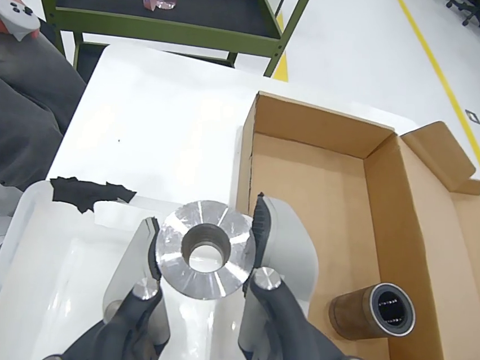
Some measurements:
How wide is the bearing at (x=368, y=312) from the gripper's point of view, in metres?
Best guess: 0.052 metres.

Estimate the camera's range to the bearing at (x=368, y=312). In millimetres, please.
Depth: 253 millimetres.

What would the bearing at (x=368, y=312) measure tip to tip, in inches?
I'd guess 3.4 inches.

